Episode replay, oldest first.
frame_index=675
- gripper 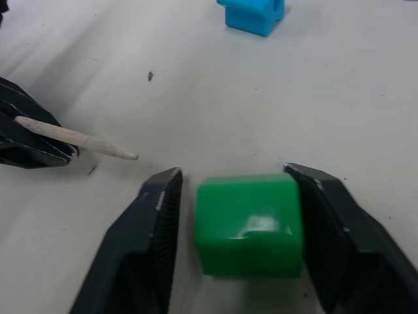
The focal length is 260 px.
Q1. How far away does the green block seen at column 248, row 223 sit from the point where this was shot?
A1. 7cm

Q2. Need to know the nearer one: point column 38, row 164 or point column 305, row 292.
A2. point column 305, row 292

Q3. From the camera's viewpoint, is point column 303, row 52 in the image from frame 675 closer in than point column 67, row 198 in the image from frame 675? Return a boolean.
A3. false

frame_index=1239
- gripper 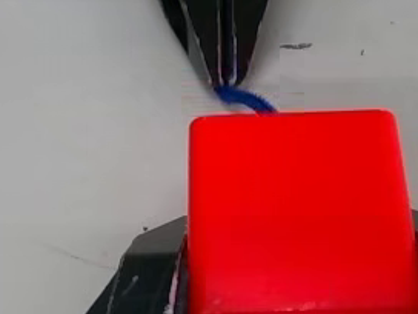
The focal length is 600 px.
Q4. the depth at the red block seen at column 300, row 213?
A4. 8cm

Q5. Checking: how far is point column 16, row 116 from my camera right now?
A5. 12cm

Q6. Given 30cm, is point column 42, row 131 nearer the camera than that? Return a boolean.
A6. true

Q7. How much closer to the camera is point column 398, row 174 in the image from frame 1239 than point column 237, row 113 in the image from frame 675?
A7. 5cm

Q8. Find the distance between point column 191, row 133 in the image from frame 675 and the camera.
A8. 12cm

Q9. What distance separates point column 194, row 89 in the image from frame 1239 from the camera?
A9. 12cm

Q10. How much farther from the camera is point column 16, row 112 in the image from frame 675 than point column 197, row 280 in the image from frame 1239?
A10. 3cm

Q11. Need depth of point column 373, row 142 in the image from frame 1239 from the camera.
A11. 8cm

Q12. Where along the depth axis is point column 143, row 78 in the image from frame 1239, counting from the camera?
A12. 12cm

